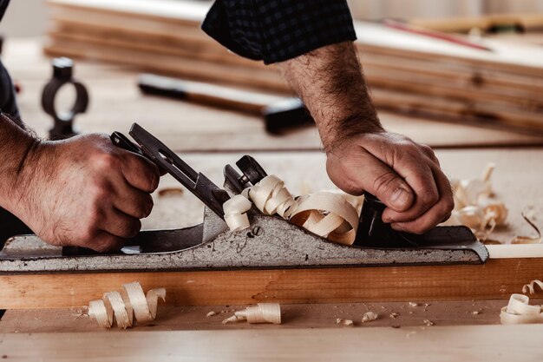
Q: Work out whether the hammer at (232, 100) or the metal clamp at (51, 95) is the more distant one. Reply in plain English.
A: Of the pair the hammer at (232, 100) and the metal clamp at (51, 95), the one farther out is the hammer.
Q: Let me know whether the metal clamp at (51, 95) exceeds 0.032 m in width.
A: yes
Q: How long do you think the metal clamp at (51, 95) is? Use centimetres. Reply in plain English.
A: The overall length of the metal clamp at (51, 95) works out to 10.7 cm.
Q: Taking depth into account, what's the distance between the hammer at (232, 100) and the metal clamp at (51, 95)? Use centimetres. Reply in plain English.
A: A straight line from the hammer at (232, 100) to the metal clamp at (51, 95) would be 34.8 cm long.
